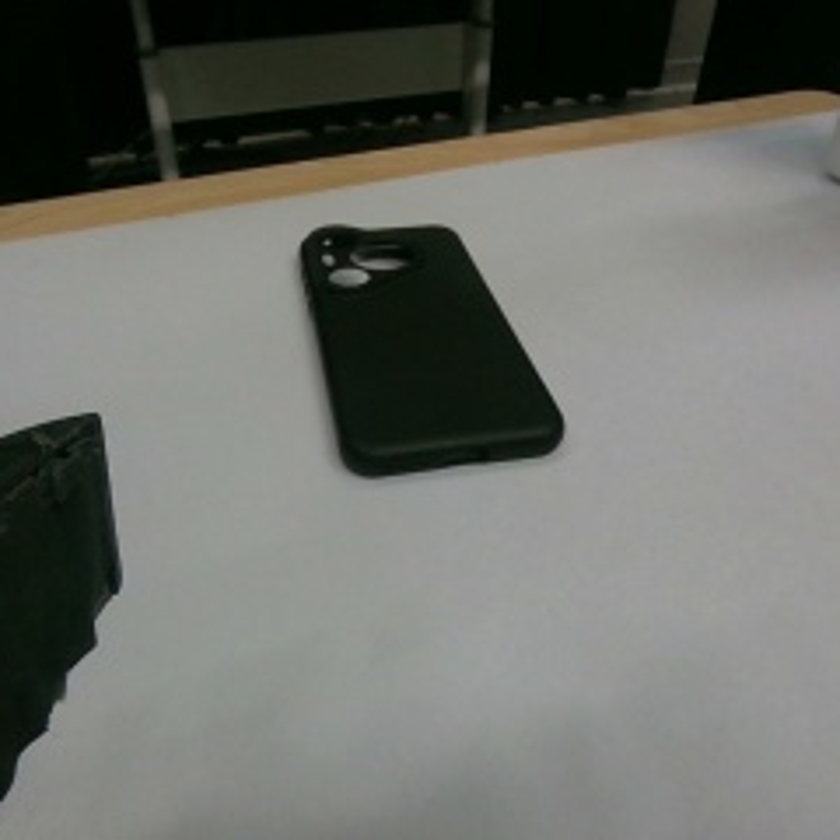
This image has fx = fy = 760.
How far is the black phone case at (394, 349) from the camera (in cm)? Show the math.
Physical span ≈ 7.6 cm
Edges: (324, 364), (509, 325)
Span in pixels = √((509 - 324)² + (364 - 325)²) = 189 px
Depth = focal length · physical span / span in pixels = 760 · 7.6 / 189 = 30.6 cm
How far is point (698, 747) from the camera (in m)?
0.18
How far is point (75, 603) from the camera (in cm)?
8.0
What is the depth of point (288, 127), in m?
2.12
